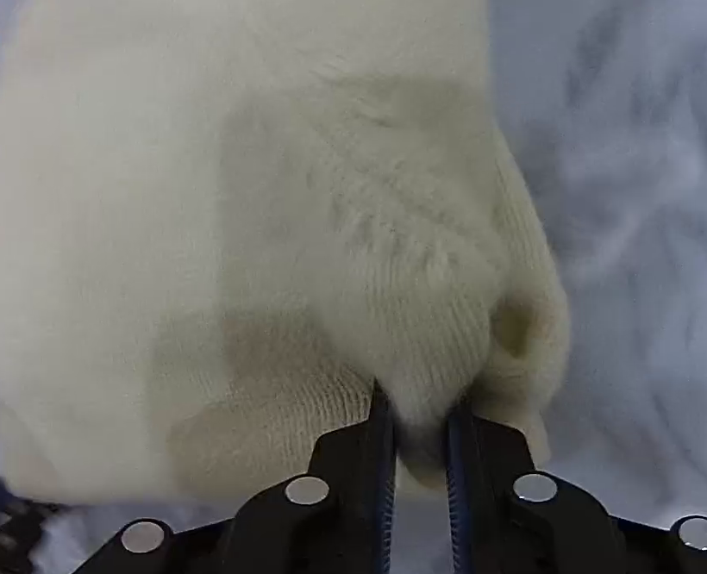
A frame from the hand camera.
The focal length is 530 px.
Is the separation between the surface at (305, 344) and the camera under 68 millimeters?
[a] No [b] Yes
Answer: [a] No
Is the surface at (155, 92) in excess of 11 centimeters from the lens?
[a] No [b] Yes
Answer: [b] Yes
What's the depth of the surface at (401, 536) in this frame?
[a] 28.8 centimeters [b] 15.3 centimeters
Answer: [b] 15.3 centimeters
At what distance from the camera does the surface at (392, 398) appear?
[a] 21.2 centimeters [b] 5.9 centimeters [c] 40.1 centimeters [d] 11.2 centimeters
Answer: [d] 11.2 centimeters
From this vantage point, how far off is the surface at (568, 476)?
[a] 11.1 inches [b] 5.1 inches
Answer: [b] 5.1 inches
